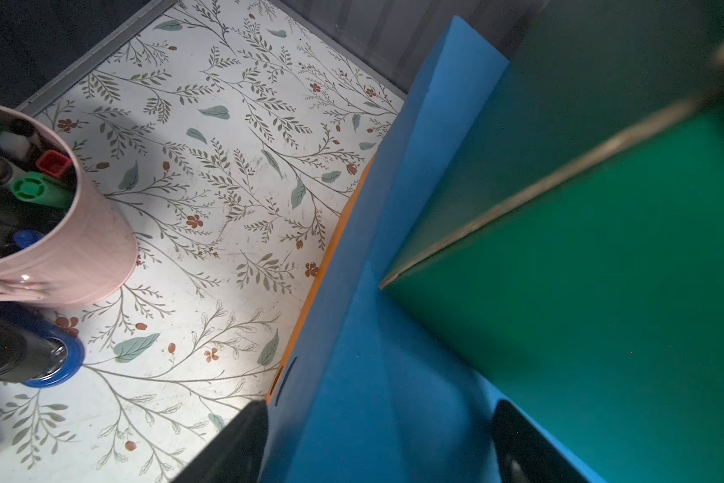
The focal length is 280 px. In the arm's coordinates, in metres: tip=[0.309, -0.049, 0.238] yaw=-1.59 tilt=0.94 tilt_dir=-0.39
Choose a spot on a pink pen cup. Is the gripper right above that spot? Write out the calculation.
Pink pen cup: pixel (77, 265)
Where the gripper would land: (376, 415)
Offset right in the image ≈ -0.146 m
Offset up in the image ≈ 0.075 m
Image right, in the arm's axes = (cos(yaw), sin(yaw)) = (cos(-1.59), sin(-1.59)) = (-0.019, -1.000)
Image up, in the arm's axes = (-sin(yaw), cos(yaw)) = (1.000, -0.019)
Move = offset right · image right + offset up · image up = -0.146 · (-0.019, -1.000) + 0.075 · (1.000, -0.019) = (0.078, 0.145) m
Target = tip + move = (0.309, -0.049) + (0.078, 0.145) = (0.387, 0.096) m
Distance to move = √(0.078² + 0.145²) = 0.165 m
Lined up (within 0.02 m)? 0.165 ≥ 0.02, so no
